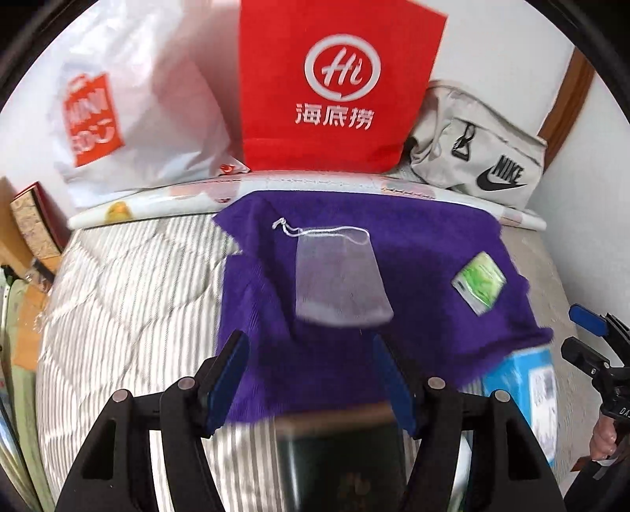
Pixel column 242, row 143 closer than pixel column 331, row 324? no
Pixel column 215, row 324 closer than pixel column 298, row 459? no
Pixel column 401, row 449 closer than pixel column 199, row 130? yes
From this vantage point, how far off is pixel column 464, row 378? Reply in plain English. Looks like 6.5 inches.
